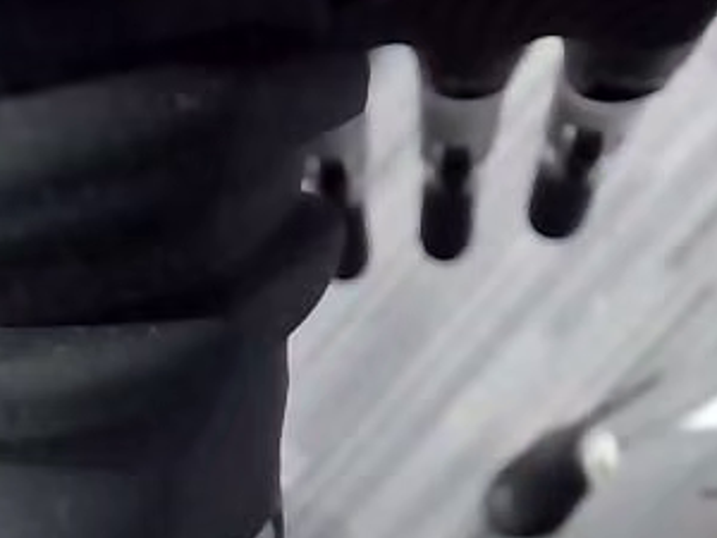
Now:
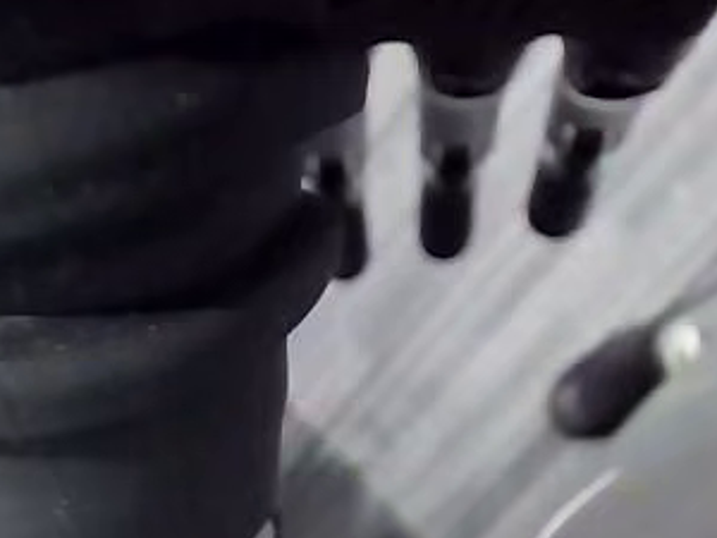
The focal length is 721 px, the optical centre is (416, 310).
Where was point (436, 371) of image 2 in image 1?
[373, 471]
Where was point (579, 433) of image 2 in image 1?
[515, 534]
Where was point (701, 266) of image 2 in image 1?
[624, 372]
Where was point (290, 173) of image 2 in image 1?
on the gripper
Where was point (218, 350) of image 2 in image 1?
on the gripper
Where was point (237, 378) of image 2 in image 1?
on the gripper
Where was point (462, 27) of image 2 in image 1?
on the gripper
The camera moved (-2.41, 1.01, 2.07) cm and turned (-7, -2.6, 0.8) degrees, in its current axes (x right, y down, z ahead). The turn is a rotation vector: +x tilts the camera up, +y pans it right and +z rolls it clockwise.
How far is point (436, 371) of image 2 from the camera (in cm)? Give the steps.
Same point in image 1: (373, 471)
Lens distortion: small
Corrected for the turn = (373, 471) rotated by (7, 2.6, -0.8) degrees = (408, 381)
Disparity in x = 408 − 436 = -28 px
Pixels from centre = 408 − 416 = -8 px
Depth = (focal length × move right − pixels from centre × move ahead) / disparity = (721 × (-2.41) − (-8) × 2.07) / (-28) = (-1737.61 − (-16.56)) / (-28) = -1721.05 / (-28) = 61.5 cm
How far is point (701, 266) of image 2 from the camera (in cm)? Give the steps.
Same point in image 1: (624, 372)
Lens distortion: small
Corrected for the turn = (624, 372) rotated by (7, 2.6, -0.8) degrees = (660, 281)
Disparity in x = 660 − 701 = -41 px
Pixels from centre = 660 − 416 = 244 px
Depth = (focal length × move right − pixels from centre × move ahead) / disparity = (721 × (-2.41) − 244 × 2.07) / (-41) = (-1737.61 − 505.08) / (-41) = -2242.69 / (-41) = 54.7 cm
